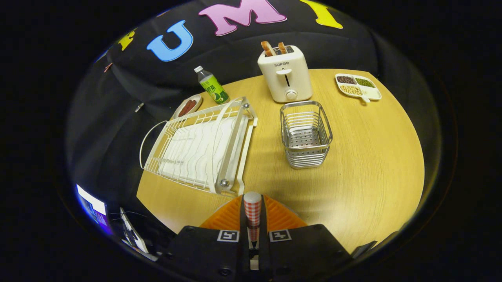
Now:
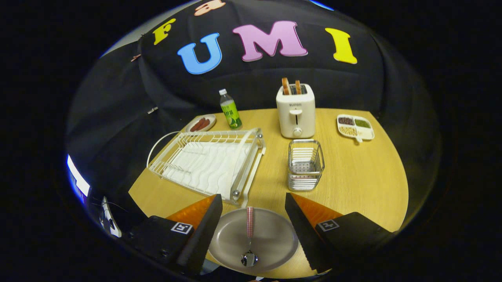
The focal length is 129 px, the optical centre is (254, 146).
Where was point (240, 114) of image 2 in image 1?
[225, 88]
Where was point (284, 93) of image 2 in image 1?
[266, 55]
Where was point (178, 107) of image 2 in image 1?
[164, 96]
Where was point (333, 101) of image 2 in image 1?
[327, 62]
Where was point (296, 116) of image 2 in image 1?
[286, 77]
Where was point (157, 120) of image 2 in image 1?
[146, 115]
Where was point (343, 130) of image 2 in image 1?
[345, 89]
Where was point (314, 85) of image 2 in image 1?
[301, 48]
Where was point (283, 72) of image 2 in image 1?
[263, 39]
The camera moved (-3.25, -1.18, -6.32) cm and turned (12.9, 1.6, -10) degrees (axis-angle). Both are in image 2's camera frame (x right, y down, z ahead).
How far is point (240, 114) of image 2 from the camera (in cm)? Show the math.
In image 1: (225, 88)
Lens distortion: too large to triangulate
Estimated depth ≈ 67.7 cm
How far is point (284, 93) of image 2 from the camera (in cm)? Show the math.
In image 1: (266, 55)
Lens distortion: too large to triangulate
Estimated depth ≈ 40.0 cm
